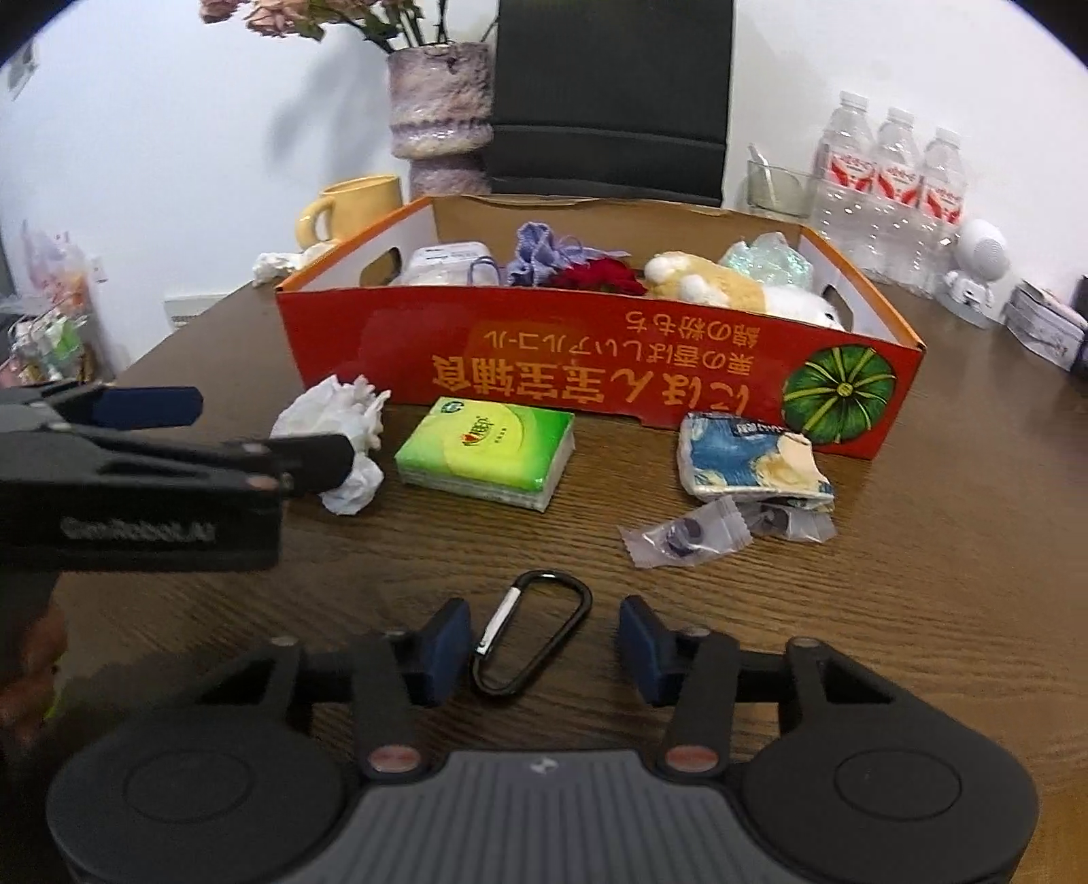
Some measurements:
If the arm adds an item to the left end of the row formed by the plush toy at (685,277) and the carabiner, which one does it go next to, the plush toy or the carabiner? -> the carabiner
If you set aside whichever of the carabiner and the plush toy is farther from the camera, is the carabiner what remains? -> yes
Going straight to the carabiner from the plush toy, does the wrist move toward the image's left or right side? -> left
